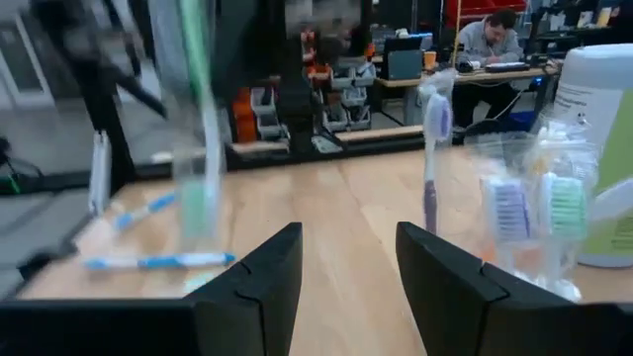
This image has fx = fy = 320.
Q1. left or right of the gripper, the purple-bristled toothbrush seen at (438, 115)?
A1. Right

Q2. Compute the distance along the gripper's forward axis from the finger tips to the purple-bristled toothbrush. [inches] Roughly is fine.
A2. Around 5 in

Q3. Does the hand have to go higher or lower in its camera image to point at the purple-bristled toothbrush?
A3. Up

